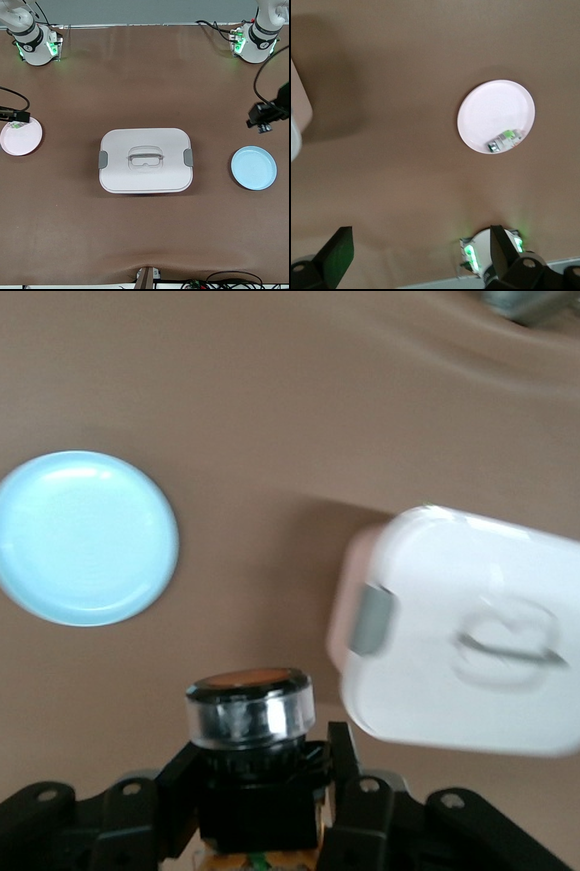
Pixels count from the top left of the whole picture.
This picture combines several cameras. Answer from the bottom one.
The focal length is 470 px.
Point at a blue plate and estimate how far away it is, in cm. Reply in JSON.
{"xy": [80, 538], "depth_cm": 50.3}
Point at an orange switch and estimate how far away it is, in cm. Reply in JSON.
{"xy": [250, 741], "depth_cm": 11.9}
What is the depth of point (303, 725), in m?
0.129
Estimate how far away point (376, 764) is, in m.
0.658
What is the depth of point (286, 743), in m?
0.124
